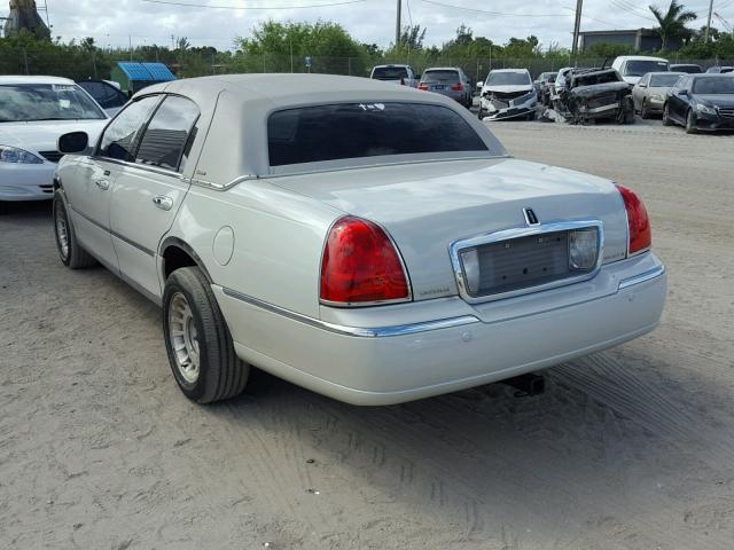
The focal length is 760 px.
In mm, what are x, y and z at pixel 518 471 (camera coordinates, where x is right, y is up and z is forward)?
(665, -861, 3342)

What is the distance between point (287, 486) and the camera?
3250mm

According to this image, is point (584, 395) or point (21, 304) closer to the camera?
point (584, 395)

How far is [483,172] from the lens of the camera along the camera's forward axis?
12.6 feet

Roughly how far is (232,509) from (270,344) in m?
0.70

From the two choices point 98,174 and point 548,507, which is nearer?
point 548,507

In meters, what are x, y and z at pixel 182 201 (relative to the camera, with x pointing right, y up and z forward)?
(-0.95, 0.38, 3.94)

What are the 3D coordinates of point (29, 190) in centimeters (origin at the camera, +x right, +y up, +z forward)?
(-385, 96, 871)

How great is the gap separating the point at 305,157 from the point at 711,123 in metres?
16.4

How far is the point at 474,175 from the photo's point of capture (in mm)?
3729

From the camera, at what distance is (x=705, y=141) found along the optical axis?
16516 mm

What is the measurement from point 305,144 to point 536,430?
1842mm

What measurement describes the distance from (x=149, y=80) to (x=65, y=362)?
27275 mm

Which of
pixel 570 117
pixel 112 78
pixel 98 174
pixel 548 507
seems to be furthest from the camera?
pixel 112 78

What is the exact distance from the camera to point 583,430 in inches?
146

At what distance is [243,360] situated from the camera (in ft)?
11.9

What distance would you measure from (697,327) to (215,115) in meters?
3.38

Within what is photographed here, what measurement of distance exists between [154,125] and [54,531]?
2.56 metres

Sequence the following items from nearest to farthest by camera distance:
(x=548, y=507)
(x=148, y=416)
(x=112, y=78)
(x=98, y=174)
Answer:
(x=548, y=507) < (x=148, y=416) < (x=98, y=174) < (x=112, y=78)

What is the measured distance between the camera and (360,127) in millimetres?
4156

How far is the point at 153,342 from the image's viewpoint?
495 centimetres

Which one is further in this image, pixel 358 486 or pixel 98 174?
pixel 98 174

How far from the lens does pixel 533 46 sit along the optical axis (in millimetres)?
72562
